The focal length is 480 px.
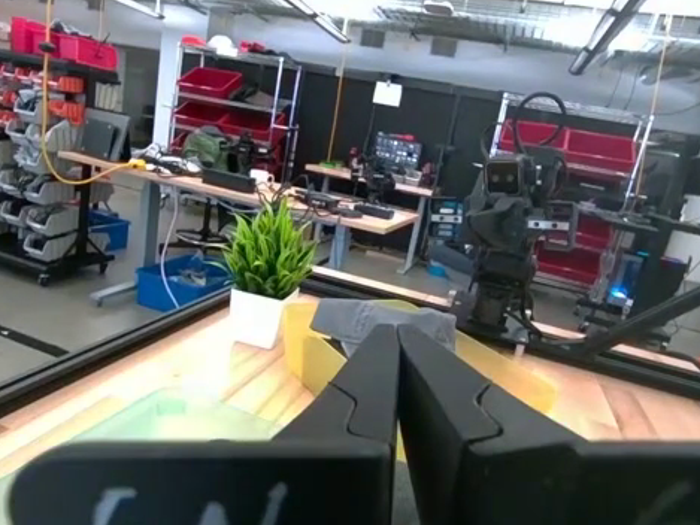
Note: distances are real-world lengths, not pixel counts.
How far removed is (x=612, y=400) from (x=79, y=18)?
601.7cm

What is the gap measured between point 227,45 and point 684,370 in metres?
5.35

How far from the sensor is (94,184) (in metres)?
3.02

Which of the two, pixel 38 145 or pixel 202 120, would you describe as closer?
pixel 38 145

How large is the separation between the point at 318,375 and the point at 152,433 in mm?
161

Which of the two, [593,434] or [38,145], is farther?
[38,145]

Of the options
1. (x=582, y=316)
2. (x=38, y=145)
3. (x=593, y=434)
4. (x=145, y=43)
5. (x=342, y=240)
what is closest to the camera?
(x=593, y=434)

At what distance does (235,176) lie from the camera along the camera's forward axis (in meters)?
2.48

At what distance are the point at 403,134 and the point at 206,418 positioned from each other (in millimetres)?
4700

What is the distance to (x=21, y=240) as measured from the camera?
296.5 centimetres

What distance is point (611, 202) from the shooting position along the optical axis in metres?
3.77

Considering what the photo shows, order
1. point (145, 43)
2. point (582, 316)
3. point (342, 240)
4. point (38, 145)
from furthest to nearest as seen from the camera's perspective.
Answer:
point (145, 43), point (582, 316), point (38, 145), point (342, 240)

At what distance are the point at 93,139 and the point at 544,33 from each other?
391.4 cm

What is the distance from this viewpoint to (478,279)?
2.453ft

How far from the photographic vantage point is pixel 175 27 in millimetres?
5176

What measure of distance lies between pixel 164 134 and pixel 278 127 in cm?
131.6

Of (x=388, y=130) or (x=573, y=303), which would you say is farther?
(x=388, y=130)

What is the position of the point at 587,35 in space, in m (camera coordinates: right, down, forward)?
(2.143, -2.055, 4.325)

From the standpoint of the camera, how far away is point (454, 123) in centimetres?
471.4

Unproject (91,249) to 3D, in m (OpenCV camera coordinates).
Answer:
(-1.738, -0.084, 3.247)

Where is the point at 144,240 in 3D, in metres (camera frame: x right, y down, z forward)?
(-1.345, -0.140, 3.155)

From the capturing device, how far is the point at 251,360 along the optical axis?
55.3 centimetres

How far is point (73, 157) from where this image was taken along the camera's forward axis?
2630 millimetres
